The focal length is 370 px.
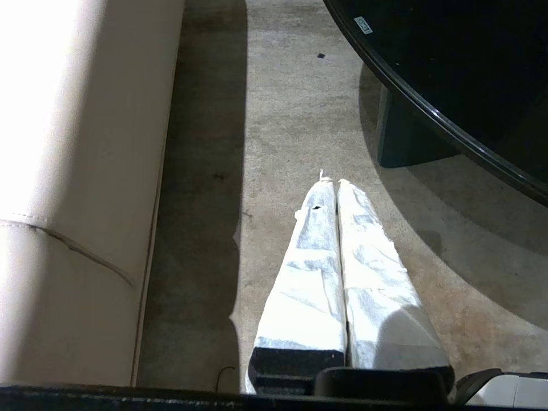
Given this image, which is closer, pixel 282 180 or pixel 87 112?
pixel 87 112

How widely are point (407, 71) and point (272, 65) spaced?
0.646m

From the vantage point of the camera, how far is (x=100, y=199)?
410mm

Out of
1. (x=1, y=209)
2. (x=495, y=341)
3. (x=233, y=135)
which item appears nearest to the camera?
(x=1, y=209)

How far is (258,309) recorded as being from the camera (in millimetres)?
675

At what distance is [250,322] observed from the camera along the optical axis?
66.5cm

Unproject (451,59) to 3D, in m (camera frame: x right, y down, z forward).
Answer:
(0.177, -0.146, 0.357)

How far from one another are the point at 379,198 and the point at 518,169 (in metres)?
0.467

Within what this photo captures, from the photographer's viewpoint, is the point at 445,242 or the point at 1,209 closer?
the point at 1,209

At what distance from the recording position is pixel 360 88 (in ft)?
2.944

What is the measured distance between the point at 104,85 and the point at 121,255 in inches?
7.83

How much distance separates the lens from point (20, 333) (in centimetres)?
27.9

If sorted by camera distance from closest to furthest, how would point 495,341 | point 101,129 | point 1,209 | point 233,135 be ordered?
point 1,209
point 101,129
point 495,341
point 233,135

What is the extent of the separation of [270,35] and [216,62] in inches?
6.60

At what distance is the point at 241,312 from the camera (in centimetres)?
67.5

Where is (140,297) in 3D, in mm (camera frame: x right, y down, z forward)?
(-188, 130, 534)

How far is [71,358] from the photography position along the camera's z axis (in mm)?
341

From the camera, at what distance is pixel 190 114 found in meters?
0.875

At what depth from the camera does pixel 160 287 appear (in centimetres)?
69.9

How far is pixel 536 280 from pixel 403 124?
0.403 m

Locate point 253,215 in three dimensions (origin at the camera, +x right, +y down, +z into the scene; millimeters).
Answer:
(-41, 21, 758)

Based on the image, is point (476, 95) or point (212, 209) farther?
point (212, 209)

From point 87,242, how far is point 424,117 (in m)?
0.350
